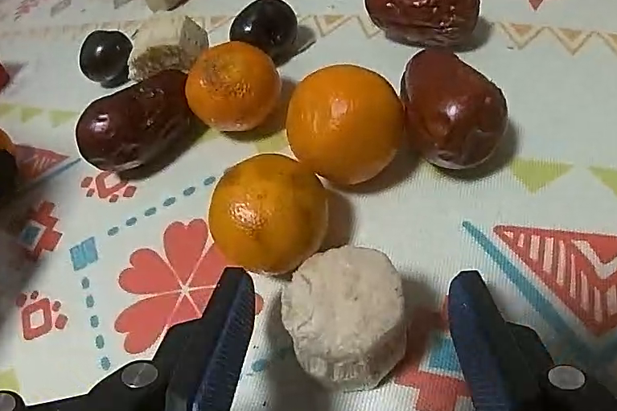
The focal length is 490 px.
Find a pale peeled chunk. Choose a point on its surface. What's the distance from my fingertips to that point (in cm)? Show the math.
Where the fingertips would meet: pixel (352, 288), depth: about 12.9 cm
Pale peeled chunk: pixel (346, 330), depth: about 9.6 cm
Forward = object depth - fingertip depth = 9.6 - 12.9 = -3.3 cm
Right of the fingertips: about -0.1 cm
Down from the fingertips: about 0.0 cm
Straight-line distance = sqrt(forward^2 + right^2 + down^2) = sqrt((-3.3)^2 + (-0.1)^2 + 0.0^2) = 3.3 cm
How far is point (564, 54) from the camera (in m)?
0.177
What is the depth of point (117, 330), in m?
0.139
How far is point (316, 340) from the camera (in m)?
0.097
